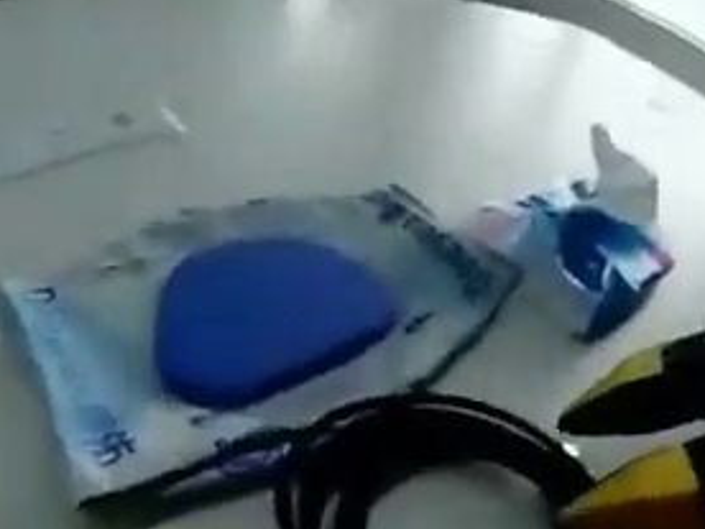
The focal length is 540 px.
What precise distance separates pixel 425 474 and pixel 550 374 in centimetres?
8.1

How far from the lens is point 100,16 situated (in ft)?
1.79

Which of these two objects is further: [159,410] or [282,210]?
[282,210]

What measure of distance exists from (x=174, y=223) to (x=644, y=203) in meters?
0.26

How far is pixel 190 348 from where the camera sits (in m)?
0.20

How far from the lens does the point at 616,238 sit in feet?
0.91

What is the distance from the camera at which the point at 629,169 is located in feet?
0.92

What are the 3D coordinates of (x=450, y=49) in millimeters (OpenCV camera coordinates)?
(101, -246, 577)

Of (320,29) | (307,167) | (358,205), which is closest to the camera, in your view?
(358,205)

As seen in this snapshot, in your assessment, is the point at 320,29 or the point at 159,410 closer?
the point at 159,410

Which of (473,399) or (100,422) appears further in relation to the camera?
(473,399)

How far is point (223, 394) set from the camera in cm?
18.5

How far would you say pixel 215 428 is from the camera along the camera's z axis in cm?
17.3

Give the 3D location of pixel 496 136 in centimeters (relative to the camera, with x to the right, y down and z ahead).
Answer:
(11.0, -10.3, 40.9)

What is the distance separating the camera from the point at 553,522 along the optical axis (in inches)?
6.64

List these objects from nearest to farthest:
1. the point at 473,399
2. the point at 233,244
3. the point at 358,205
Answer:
the point at 473,399 < the point at 233,244 < the point at 358,205

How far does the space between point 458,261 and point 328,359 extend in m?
0.09

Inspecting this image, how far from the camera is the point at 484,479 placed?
0.595 feet

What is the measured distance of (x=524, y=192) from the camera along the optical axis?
1.139ft

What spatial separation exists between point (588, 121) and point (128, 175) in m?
0.42

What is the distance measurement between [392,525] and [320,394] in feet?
0.18

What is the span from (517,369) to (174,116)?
0.935ft

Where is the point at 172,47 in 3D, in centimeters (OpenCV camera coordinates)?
(-17.9, -20.8, 47.1)
